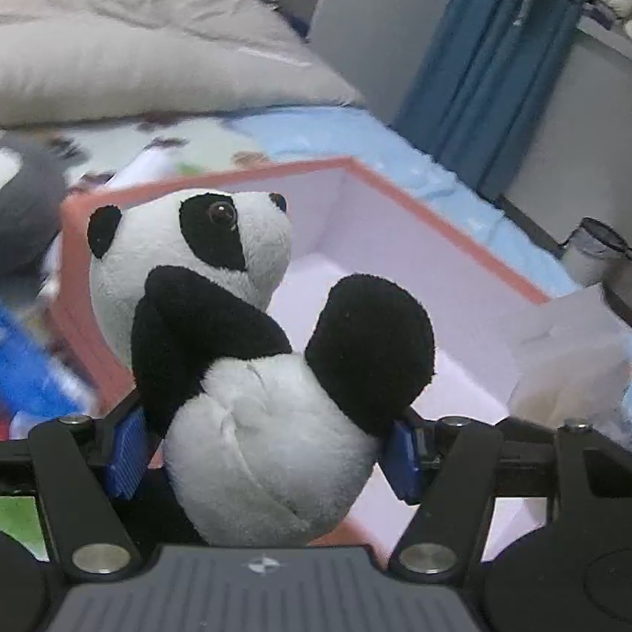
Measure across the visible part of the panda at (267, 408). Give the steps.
Actual size ≈ 6.3 cm
Edges: (129, 344), (376, 459)
Size in pixels = √((376 - 129)² + (459 - 344)²) = 272 px
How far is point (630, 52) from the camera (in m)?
1.769
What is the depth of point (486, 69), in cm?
217.9
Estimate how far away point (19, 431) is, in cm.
29.1
